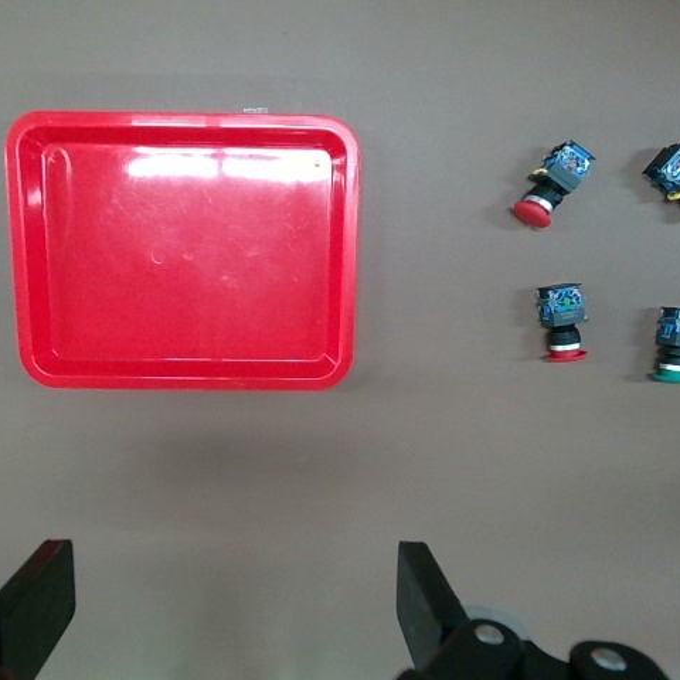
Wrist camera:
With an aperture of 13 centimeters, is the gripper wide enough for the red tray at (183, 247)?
No.
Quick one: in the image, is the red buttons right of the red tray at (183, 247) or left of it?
right
